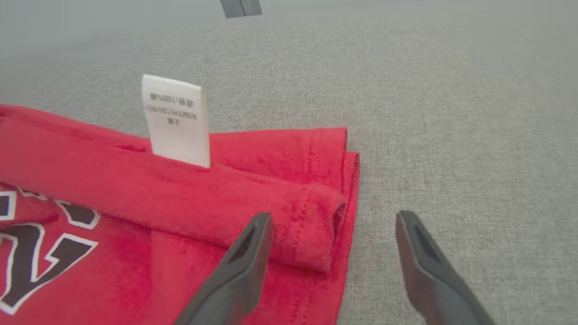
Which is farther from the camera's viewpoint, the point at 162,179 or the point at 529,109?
the point at 529,109

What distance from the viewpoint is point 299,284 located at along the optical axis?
0.119 m

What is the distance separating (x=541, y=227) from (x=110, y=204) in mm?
179

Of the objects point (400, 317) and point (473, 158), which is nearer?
point (400, 317)

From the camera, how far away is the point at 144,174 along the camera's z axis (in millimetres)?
135

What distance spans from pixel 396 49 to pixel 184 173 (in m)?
0.182

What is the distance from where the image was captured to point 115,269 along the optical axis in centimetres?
14.0

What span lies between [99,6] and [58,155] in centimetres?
66.8

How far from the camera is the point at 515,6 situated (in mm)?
262

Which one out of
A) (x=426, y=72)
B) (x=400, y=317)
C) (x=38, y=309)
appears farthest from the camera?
(x=426, y=72)

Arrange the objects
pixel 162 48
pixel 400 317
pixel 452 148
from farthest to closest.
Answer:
1. pixel 162 48
2. pixel 452 148
3. pixel 400 317

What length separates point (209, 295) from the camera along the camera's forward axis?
2.80 inches

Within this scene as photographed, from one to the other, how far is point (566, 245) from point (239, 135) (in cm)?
15.6

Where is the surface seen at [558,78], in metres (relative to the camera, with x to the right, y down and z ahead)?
(0.170, -0.055, 0.179)

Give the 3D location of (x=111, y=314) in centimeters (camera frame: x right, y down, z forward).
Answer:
(-6.9, 5.9, 12.4)

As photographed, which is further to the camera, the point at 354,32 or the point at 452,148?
the point at 354,32

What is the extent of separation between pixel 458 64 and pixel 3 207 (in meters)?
0.275

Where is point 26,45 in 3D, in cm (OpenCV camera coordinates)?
(-58.9, -26.2, 78.0)

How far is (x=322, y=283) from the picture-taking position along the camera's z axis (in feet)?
0.386

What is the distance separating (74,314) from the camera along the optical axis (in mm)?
126

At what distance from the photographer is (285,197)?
12.2 cm

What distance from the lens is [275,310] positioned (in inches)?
4.49

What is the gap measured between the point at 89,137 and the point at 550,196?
209 millimetres
